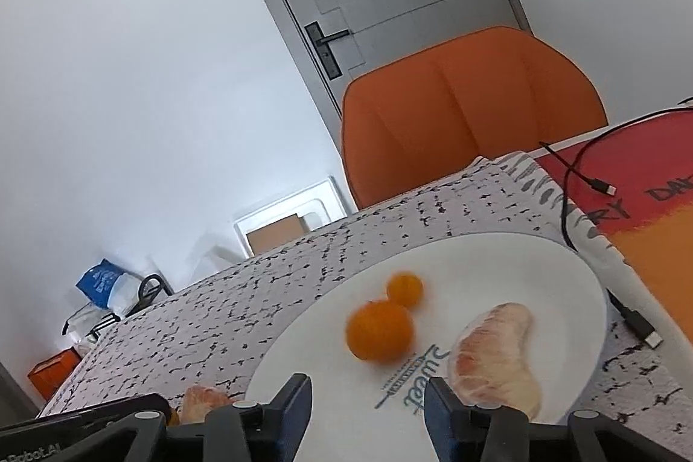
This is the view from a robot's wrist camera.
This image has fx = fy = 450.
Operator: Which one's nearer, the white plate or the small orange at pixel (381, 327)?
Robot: The white plate, by the look of it.
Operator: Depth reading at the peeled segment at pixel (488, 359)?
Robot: I'd say 21.9 cm.
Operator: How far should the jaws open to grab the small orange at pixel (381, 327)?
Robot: Looks like 4.1 cm.
